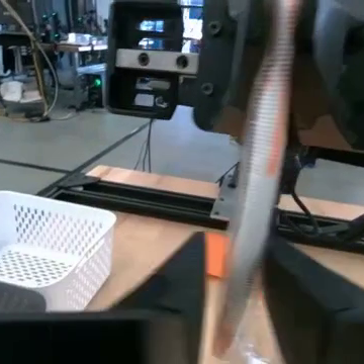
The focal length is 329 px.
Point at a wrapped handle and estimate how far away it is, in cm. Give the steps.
Pixel: (239, 273)
Edge pixels: (239, 174), (279, 180)
Span in pixels = √((279 − 239)² + (180 − 174)²) = 40 px
Real span ≈ 1.1 cm
Distance from the camera = focal length × real span / span in pixels = 329 × 1.1 / 40 = 9.0 cm
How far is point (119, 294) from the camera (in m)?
0.405
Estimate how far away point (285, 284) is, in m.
0.079
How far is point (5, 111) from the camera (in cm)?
410.5
